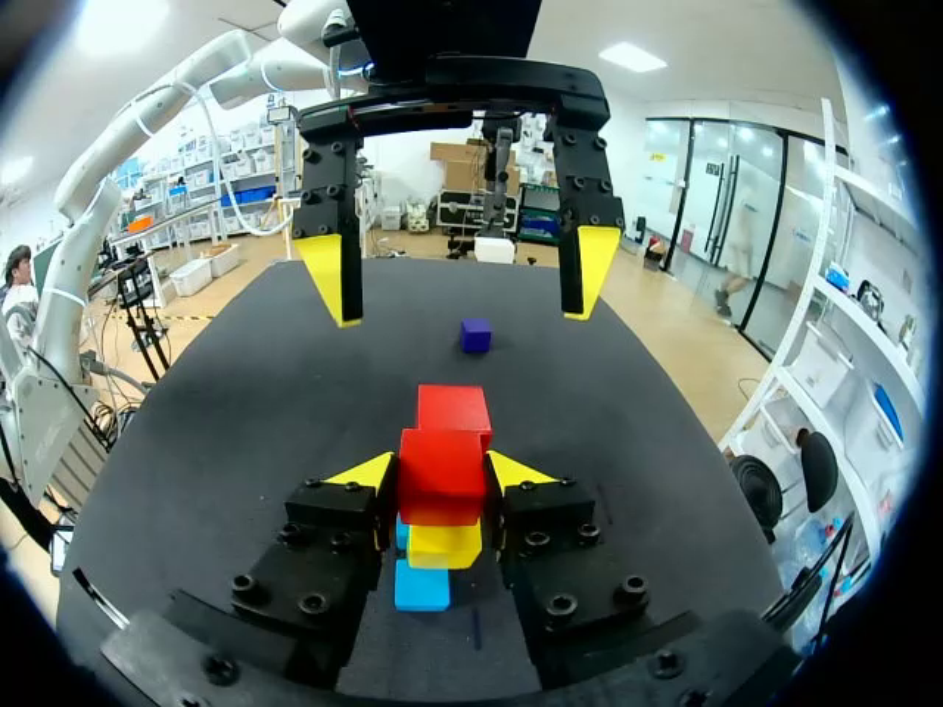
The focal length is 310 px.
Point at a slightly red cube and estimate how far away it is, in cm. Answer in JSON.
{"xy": [447, 405], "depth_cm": 13.8}
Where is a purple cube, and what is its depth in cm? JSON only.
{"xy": [476, 330], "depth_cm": 35.9}
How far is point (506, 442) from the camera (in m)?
0.262
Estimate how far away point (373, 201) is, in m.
3.602
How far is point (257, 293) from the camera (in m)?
0.470
